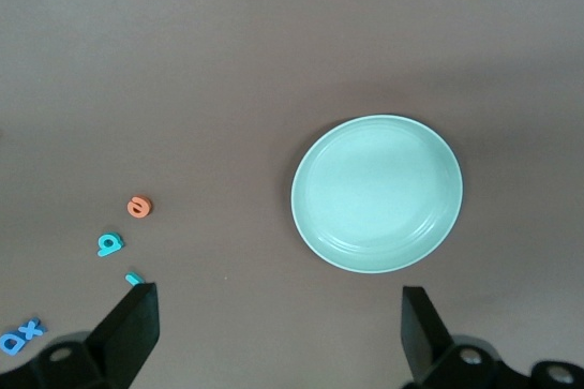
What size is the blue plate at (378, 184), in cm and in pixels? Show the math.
Actual span ≈ 19.7 cm
Opposite edges: (292, 193), (462, 193)
Span in pixels = 462 − 292 = 170 px
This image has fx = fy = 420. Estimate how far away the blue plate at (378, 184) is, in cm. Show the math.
Depth = focal length × actual span ÷ span in pixels = 420 × 19.7 ÷ 170 = 48.7 cm
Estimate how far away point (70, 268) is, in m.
0.517
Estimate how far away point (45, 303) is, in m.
0.530
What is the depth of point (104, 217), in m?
0.498
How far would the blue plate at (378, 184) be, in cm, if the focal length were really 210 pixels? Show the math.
Depth = focal length × actual span ÷ span in pixels = 210 × 19.7 ÷ 170 = 24.3 cm
